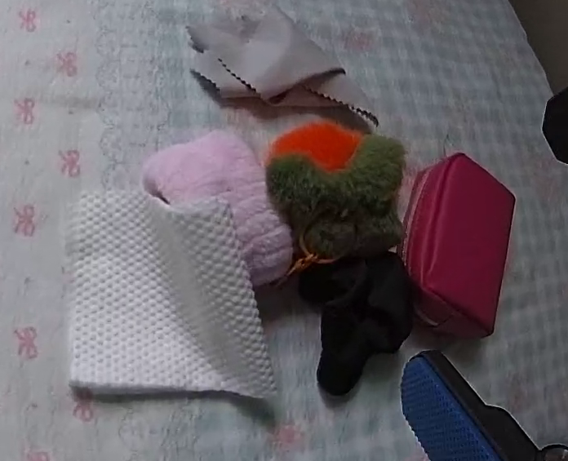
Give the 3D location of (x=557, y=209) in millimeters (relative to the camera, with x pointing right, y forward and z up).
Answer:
(234, 383, 15)

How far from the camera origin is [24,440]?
0.197 meters

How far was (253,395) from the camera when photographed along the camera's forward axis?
9.00 inches

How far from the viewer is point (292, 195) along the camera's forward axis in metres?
0.229

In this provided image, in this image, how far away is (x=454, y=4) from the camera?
0.406m

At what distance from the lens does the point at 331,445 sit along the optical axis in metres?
0.254

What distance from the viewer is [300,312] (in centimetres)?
27.1

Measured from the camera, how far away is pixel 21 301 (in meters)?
0.214

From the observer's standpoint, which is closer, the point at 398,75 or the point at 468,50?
the point at 398,75

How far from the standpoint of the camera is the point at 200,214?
197mm

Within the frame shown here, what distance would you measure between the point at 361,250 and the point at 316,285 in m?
0.030

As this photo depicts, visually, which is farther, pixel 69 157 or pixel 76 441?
pixel 69 157

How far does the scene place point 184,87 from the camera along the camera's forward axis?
10.87 inches

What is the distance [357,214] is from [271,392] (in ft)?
0.304

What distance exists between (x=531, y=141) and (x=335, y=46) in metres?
0.194

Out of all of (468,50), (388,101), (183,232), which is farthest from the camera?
(468,50)

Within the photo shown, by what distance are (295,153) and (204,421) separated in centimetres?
13.7

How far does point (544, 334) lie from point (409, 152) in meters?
0.174

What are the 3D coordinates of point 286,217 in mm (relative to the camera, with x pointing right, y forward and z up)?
(1, 235, 6)

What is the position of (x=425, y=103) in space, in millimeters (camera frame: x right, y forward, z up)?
(105, 348, 90)

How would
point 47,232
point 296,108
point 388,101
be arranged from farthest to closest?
point 388,101 > point 296,108 > point 47,232

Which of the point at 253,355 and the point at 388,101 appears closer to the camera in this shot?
the point at 253,355
